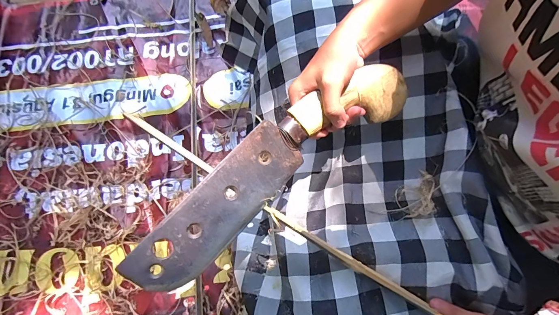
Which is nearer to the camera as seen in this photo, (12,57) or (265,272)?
(265,272)

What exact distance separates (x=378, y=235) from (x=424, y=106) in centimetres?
19.5

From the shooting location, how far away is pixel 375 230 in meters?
0.372

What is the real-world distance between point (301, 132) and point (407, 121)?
0.188 metres

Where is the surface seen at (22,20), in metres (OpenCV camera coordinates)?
(-0.637, -0.338, 0.699)

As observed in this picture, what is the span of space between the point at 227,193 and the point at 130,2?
26.02 inches

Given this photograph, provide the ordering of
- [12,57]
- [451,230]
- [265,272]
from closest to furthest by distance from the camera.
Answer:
1. [451,230]
2. [265,272]
3. [12,57]

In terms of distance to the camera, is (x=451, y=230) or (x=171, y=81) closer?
(x=451, y=230)

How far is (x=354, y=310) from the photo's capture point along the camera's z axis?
0.328m

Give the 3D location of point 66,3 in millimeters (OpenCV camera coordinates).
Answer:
(-534, -387, 710)

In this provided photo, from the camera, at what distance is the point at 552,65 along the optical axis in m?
0.234

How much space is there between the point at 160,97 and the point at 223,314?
0.451 m

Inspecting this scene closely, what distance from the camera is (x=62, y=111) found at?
2.037ft

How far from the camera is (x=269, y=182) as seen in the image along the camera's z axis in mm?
316

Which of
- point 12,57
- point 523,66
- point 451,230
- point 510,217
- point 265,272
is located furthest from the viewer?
point 12,57

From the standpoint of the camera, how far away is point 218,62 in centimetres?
64.4

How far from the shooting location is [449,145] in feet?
1.242

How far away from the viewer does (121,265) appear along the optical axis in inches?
10.73

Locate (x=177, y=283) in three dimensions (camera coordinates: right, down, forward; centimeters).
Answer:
(-10.5, 12.9, 29.1)

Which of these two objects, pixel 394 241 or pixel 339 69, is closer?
pixel 339 69

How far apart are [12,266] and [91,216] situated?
0.166m

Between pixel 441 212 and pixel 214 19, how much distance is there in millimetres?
615

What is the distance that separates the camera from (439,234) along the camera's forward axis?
1.195 ft
